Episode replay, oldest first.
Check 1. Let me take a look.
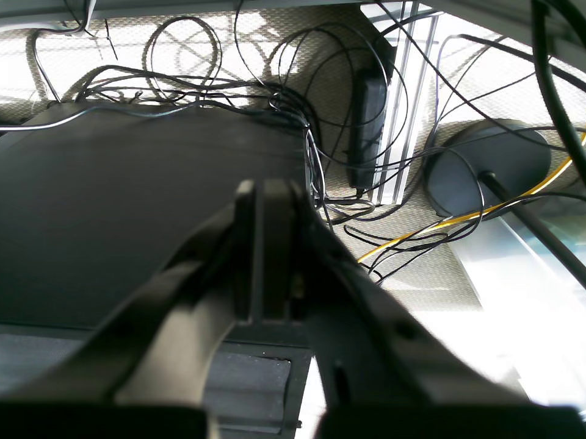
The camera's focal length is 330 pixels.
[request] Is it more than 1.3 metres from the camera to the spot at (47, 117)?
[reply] Nope.
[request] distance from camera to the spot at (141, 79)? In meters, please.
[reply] It's 0.596 metres away.
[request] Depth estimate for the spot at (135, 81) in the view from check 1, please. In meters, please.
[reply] Estimated at 0.597 metres.
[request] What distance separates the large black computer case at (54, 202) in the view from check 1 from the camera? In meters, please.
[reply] I'd estimate 0.349 metres.
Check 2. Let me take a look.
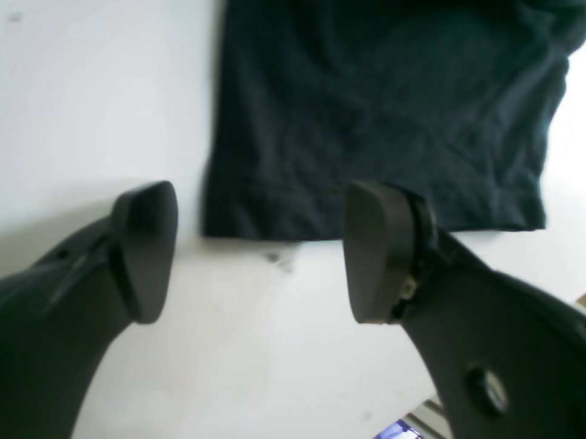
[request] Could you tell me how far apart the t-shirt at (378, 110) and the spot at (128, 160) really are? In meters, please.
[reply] Estimated: 0.105 metres.
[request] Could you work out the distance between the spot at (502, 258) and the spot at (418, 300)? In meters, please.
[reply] Roughly 0.126 metres.
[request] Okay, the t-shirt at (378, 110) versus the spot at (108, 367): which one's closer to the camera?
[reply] The spot at (108, 367).
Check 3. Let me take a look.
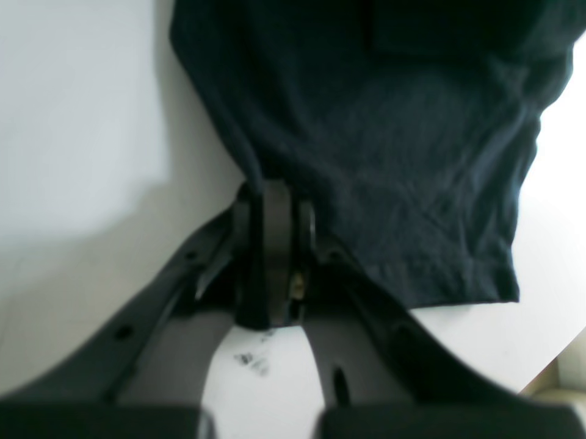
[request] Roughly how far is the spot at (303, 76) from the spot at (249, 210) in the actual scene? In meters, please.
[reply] My estimate is 0.059 metres.
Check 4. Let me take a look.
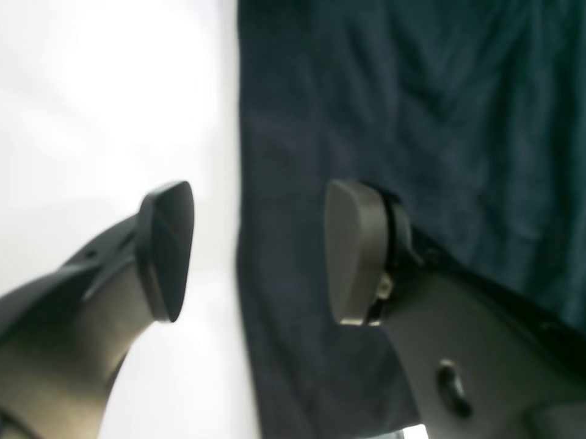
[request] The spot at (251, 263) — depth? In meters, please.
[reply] I'd say 0.154 metres.
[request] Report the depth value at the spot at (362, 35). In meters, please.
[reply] Roughly 0.135 metres from the viewpoint.
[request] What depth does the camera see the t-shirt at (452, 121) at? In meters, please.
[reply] It's roughly 0.151 metres from the lens.
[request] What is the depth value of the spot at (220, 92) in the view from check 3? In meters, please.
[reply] 0.110 metres.
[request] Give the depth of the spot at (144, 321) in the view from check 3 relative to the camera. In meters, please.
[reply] Estimated at 0.062 metres.
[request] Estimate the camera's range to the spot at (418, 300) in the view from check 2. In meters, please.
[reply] Roughly 0.084 metres.
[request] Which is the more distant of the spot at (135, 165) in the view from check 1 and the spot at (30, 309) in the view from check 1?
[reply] The farther one is the spot at (135, 165) in the view from check 1.
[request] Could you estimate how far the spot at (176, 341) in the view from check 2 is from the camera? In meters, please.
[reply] Depth: 0.117 metres.
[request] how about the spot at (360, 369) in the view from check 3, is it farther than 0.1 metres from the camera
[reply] Nope.
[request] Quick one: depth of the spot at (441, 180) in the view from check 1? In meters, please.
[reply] The depth is 0.684 metres.
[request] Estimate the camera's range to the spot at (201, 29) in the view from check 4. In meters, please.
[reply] About 0.127 metres.
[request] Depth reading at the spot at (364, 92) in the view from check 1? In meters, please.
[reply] About 0.554 metres.
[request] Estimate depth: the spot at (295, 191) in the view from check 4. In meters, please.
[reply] Somewhere near 0.148 metres.
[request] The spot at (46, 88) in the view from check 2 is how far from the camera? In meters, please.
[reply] Close to 0.101 metres.
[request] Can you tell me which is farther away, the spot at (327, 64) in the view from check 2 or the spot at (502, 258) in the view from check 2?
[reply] The spot at (502, 258) in the view from check 2.
